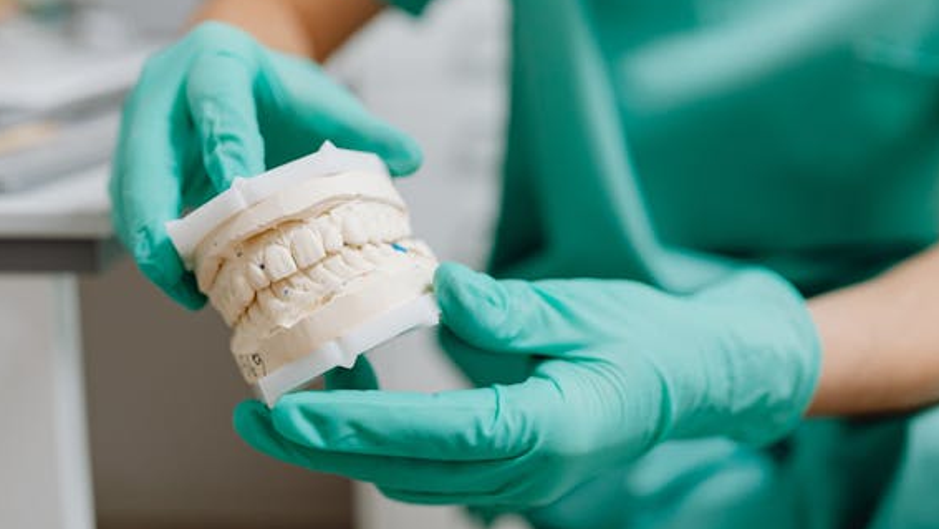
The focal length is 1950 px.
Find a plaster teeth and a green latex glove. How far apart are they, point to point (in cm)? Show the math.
Plaster teeth: pixel (307, 264), depth ≈ 59.2 cm
Green latex glove: pixel (563, 393), depth ≈ 58.8 cm
Gap across the image ≈ 8.7 cm
Depth gap = 59.2 - 58.8 = 0.4 cm
Straight-line distance = √(gap across the image² + depth gap²) = √(8.7² + 0.4²) = 8.7 cm
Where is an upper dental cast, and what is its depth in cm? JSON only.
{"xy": [310, 266], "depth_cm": 59.5}
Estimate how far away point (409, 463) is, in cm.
58.8
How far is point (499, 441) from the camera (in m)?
0.572
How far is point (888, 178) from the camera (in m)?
0.796
